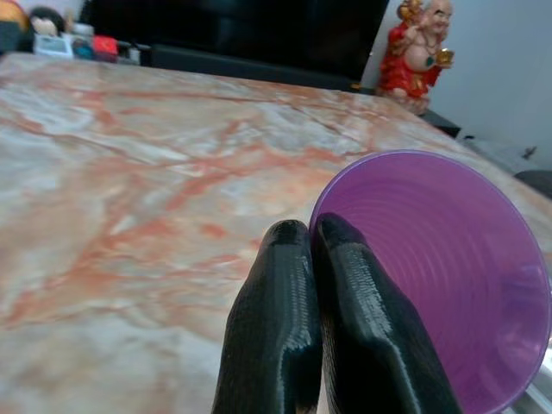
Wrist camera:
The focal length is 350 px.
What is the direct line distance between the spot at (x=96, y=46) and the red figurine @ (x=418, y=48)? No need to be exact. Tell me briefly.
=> The distance is about 1266 millimetres.
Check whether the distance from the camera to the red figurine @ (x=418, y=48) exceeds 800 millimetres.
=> yes
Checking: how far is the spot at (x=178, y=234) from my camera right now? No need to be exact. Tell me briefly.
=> Estimated at 323 millimetres.
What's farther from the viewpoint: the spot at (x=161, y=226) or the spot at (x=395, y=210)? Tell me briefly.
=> Looks like the spot at (x=161, y=226).
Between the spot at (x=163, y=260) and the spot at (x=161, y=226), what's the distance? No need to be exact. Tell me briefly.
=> 45 millimetres
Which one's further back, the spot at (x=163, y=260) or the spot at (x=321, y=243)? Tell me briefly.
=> That would be the spot at (x=163, y=260).
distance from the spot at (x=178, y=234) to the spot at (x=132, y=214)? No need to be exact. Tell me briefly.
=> It comes to 51 millimetres.
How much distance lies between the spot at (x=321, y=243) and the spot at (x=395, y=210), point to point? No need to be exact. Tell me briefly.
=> About 60 millimetres, straight-line.
